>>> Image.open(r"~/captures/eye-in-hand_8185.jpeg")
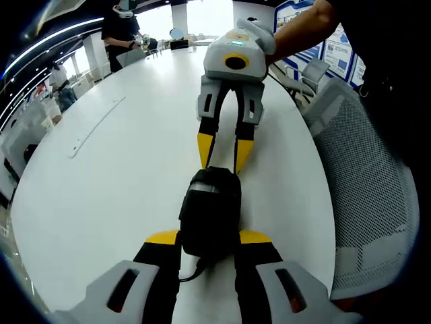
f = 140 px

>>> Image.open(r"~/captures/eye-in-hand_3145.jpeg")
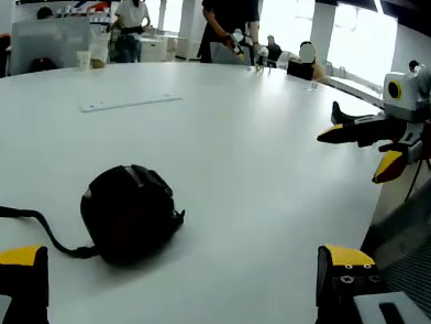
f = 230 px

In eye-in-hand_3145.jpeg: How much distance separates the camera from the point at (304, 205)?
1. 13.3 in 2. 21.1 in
1. 13.3 in
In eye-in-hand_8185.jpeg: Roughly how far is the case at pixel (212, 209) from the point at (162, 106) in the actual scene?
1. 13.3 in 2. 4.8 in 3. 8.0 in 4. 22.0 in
1. 13.3 in
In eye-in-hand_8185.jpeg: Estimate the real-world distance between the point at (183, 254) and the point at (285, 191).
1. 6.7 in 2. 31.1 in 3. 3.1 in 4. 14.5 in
1. 6.7 in
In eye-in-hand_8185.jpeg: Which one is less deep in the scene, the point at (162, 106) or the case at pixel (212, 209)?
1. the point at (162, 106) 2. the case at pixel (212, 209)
2. the case at pixel (212, 209)
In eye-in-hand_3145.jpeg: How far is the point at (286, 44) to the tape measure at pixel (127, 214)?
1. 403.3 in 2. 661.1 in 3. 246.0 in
3. 246.0 in
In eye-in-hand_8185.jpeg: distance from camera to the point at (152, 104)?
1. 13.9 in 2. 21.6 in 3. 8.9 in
1. 13.9 in
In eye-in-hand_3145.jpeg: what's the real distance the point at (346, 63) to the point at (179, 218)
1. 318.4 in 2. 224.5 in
2. 224.5 in
